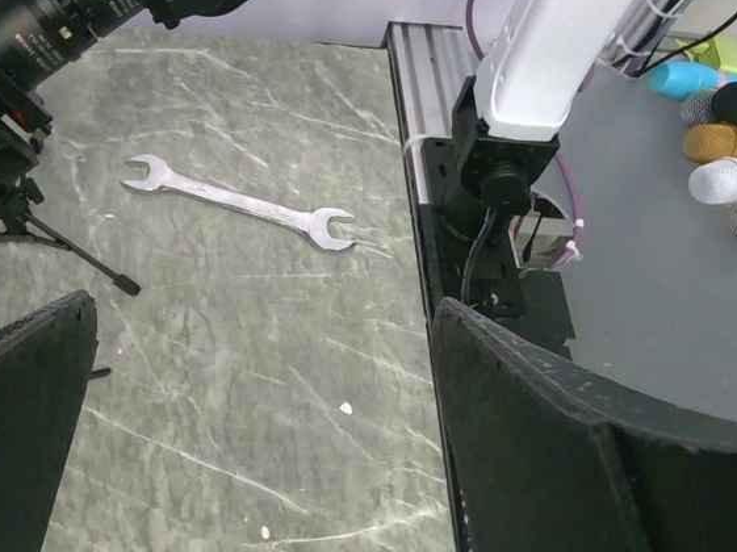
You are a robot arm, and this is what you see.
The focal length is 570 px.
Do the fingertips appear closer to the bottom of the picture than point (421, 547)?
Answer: no
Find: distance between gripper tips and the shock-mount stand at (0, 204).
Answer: 36.6 cm
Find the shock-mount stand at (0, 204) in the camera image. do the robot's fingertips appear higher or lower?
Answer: lower
